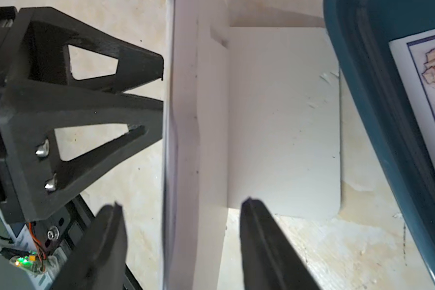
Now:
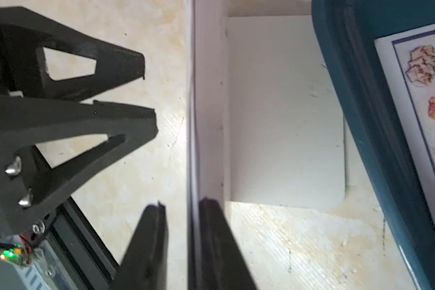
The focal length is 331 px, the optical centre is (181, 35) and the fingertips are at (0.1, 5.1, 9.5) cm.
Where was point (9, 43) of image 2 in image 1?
[39, 40]
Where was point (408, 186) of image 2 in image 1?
[429, 191]
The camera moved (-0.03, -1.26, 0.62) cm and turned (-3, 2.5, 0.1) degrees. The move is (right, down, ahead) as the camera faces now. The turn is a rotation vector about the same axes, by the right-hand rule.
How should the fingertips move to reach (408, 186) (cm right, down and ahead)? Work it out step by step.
In image 1: (429, 191)
Lens distortion: small
Corrected for the turn = (429, 191) rotated by (3, -2.5, -0.1) degrees = (402, 166)
Shift in y = 166 − 186 = -20 px
Pixels from centre = 166 − 35 = 131 px
Depth = (focal length × move down − pixels from centre × move ahead) ÷ shift = (331 × (-1.26) − 131 × 0.62) ÷ (-20) = (-417.06 − 81.22) ÷ (-20) = -498.28 ÷ (-20) = 24.9 cm
Right of the camera ≈ 17.2 cm
Down from the camera ≈ 10.6 cm
From the fingertips = (right, down, depth) − fingertips = (17.2, 10.6, 24.9) − (0.1, 5.1, 9.5) = (17.1, 5.5, 15.4) cm
Between the fingers? no
